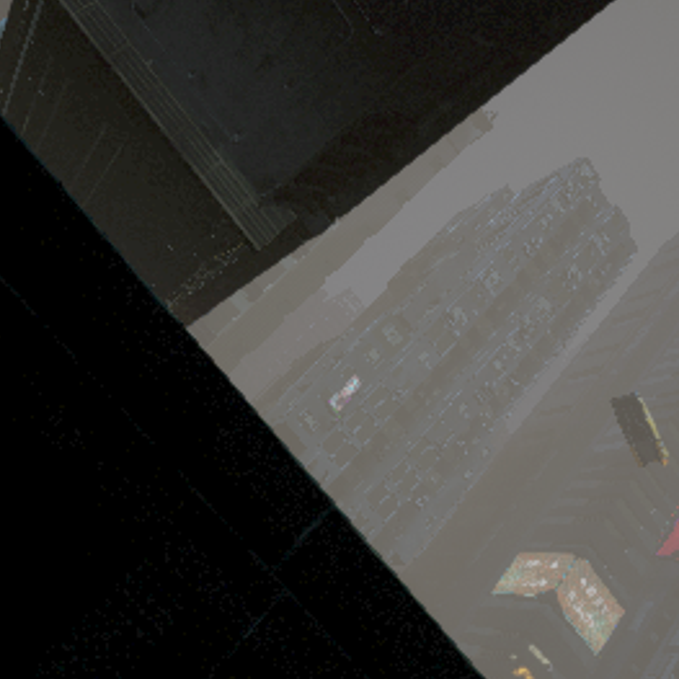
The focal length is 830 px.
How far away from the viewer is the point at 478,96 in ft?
38.5

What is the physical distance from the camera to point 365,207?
8120 centimetres

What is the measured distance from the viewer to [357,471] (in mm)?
69404

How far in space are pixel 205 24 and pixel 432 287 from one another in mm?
70708

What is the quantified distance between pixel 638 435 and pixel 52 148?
128ft

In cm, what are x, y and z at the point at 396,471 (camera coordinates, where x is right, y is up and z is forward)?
(480, -1161, 6971)

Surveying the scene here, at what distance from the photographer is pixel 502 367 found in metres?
78.4

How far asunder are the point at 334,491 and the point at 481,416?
17.8m

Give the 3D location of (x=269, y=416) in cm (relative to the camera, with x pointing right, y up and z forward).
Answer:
(-623, -732, 7302)

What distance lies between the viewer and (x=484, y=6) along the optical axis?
11.0 m

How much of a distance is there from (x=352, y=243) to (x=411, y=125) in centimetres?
6758

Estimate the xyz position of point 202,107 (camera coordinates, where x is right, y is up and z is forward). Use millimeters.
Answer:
(-1969, 3166, 12476)

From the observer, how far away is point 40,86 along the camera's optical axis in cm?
1435

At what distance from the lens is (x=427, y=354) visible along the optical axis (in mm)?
74143

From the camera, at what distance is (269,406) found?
254ft

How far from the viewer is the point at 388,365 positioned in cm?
7290
